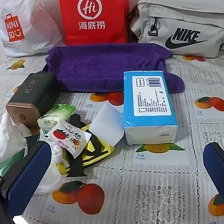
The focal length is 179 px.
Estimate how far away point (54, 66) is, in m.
0.505
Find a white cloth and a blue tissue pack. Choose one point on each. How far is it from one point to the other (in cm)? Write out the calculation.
White cloth: pixel (7, 140), depth ≈ 25.8 cm
Blue tissue pack: pixel (147, 105), depth ≈ 31.1 cm
Gap in the image plane ≈ 25.7 cm
Depth gap = 31.1 - 25.8 = 5.3 cm
Straight-line distance = √(gap in the image plane² + depth gap²) = √(25.7² + 5.3²) = 26.2 cm
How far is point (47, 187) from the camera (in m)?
0.239
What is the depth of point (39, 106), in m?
0.320
